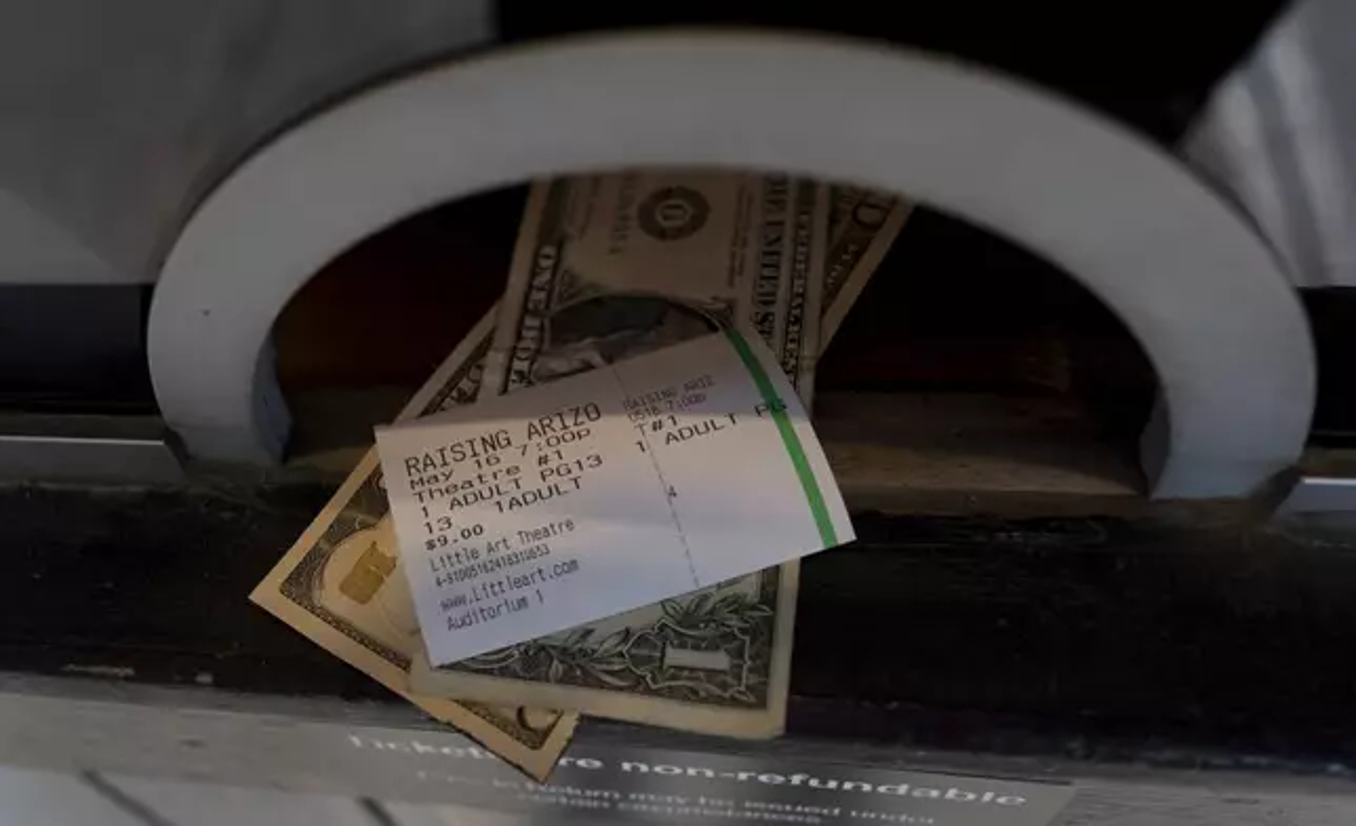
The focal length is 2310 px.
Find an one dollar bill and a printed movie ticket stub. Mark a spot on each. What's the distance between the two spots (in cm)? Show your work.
One dollar bill: pixel (620, 312), depth ≈ 47.3 cm
Printed movie ticket stub: pixel (605, 492), depth ≈ 44.1 cm
Offset in the image plane ≈ 3.6 cm
Depth offset = 47.3 - 44.1 = 3.2 cm
Distance = √(offset in the image plane² + depth offset²) = √(3.6² + 3.2²) = 4.8 cm
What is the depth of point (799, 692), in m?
0.423
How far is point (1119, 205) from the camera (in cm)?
38.1
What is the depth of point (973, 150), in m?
0.377
